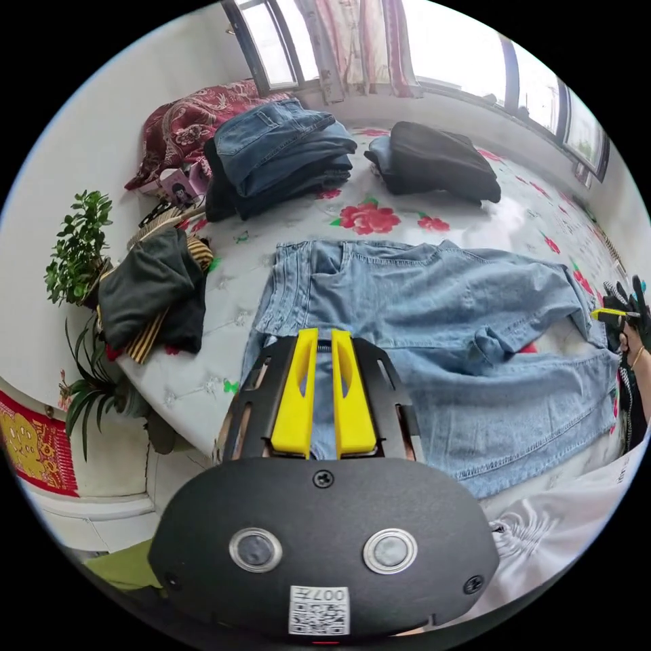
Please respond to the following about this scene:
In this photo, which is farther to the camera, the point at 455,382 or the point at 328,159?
the point at 328,159

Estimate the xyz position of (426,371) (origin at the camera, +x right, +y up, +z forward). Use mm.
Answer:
(128, -53, 226)

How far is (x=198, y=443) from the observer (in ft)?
0.904

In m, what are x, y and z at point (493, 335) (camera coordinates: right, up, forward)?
(0.235, -0.007, 0.212)

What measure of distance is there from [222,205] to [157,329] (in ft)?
1.536

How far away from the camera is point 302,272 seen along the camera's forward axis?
14.53 inches

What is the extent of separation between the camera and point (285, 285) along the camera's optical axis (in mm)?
371

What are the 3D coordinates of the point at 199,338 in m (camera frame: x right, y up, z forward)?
(-0.273, -0.018, 0.349)

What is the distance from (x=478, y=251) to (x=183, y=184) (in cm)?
132.4

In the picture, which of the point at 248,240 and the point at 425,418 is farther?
the point at 248,240

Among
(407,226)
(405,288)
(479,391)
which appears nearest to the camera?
(479,391)

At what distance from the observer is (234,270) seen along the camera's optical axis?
0.434 m

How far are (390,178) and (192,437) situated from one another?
80.3 cm

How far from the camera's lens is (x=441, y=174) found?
1.204 feet

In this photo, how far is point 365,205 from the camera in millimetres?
469

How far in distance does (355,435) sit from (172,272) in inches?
18.89

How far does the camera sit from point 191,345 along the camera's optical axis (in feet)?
1.113

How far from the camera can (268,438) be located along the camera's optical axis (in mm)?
62

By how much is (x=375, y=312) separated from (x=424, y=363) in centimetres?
10.9

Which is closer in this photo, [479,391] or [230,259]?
[479,391]

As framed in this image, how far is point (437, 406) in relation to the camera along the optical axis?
0.224m

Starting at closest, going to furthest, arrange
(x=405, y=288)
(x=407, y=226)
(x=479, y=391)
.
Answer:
(x=479, y=391) → (x=405, y=288) → (x=407, y=226)

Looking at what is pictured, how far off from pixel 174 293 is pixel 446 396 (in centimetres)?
54.4
